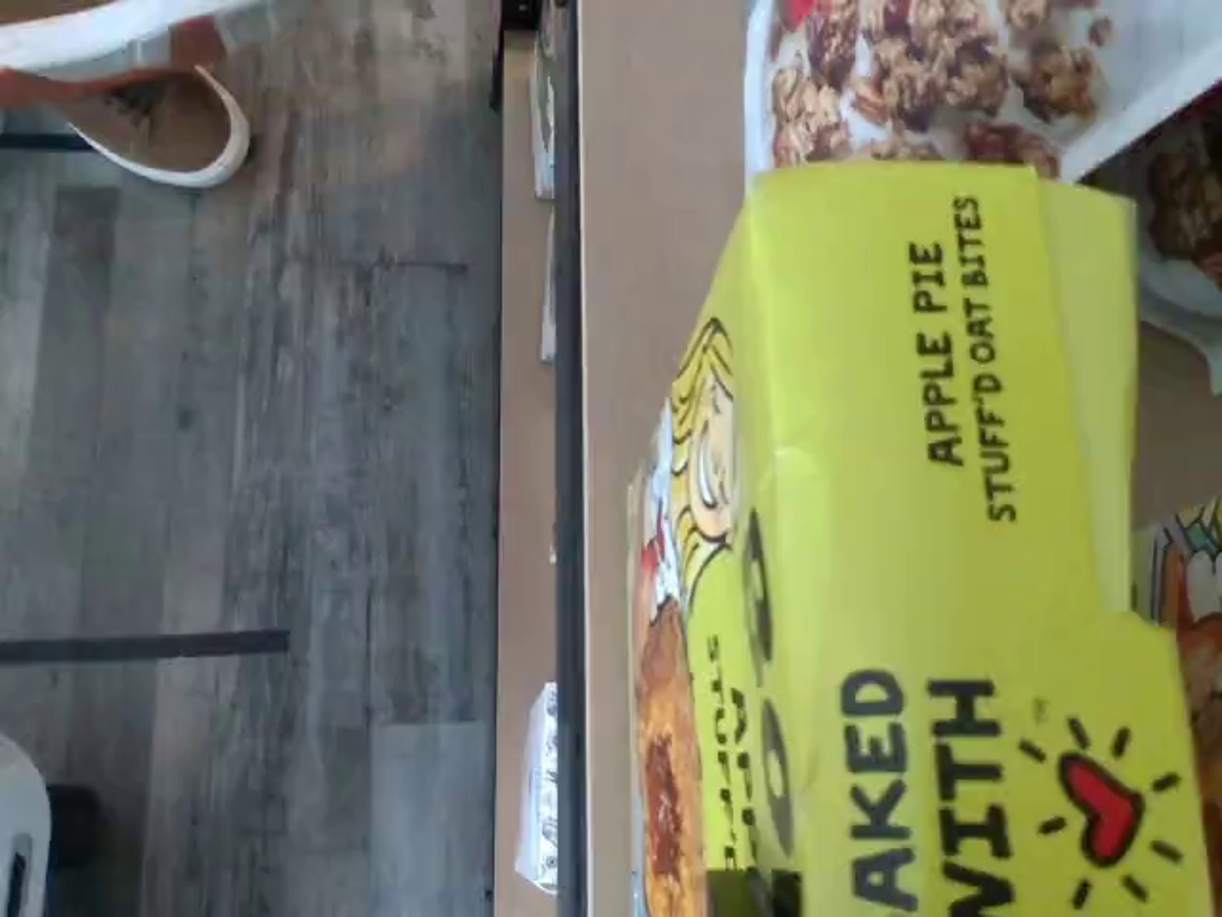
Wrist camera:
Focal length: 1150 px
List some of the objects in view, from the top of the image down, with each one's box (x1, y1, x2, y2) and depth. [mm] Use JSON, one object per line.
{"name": "white granola package", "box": [745, 0, 1222, 181], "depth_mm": 215}
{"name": "brown shoe", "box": [53, 69, 250, 189], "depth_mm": 1025}
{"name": "white granola package", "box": [516, 682, 558, 894], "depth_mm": 732}

